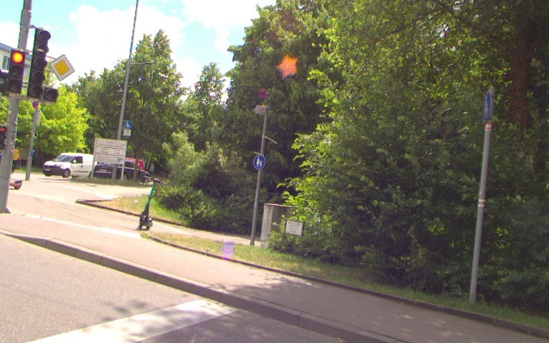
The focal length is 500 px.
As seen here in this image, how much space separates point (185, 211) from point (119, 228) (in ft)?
25.4

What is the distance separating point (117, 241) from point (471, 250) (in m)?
5.97

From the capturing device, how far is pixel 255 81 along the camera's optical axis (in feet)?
80.0

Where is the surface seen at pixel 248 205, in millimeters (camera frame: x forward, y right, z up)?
(20798, -1107, -1379)

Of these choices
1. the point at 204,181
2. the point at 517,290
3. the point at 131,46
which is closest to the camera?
the point at 517,290

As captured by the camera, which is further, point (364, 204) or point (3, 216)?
point (3, 216)

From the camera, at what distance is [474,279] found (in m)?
8.14

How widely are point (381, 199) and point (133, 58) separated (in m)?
23.1

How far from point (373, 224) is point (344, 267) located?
2323 mm

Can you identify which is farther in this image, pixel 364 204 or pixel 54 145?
pixel 54 145

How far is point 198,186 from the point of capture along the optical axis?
21.1m

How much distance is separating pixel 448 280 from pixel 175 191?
42.2 feet

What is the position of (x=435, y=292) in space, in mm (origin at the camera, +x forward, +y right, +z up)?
(8415, 2602, -1906)

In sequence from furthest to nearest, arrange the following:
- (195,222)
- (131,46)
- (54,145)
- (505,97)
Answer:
(54,145)
(131,46)
(195,222)
(505,97)

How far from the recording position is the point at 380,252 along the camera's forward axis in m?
8.75

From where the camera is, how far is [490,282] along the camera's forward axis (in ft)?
26.4

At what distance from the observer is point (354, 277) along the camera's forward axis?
9149mm

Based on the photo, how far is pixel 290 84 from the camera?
2573cm

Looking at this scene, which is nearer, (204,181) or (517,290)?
(517,290)

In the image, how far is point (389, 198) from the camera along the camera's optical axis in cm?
860

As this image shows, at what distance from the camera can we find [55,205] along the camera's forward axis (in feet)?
43.0

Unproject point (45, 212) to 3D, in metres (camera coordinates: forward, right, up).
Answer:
(10.94, -5.15, -0.90)

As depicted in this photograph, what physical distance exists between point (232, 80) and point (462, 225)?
74.7 ft
